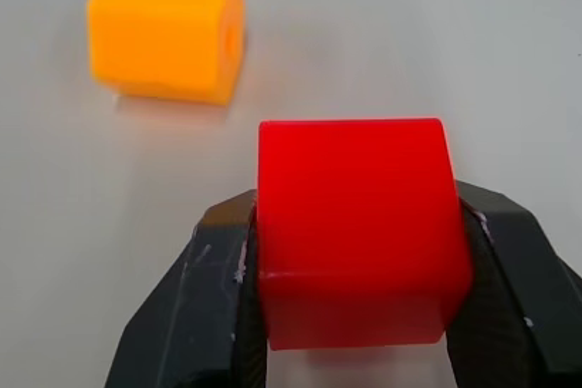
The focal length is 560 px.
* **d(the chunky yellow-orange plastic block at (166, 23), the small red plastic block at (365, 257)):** 7.6 centimetres
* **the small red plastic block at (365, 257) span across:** 2.8 centimetres
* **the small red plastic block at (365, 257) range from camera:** 7.3 centimetres
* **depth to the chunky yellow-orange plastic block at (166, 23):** 12.3 centimetres
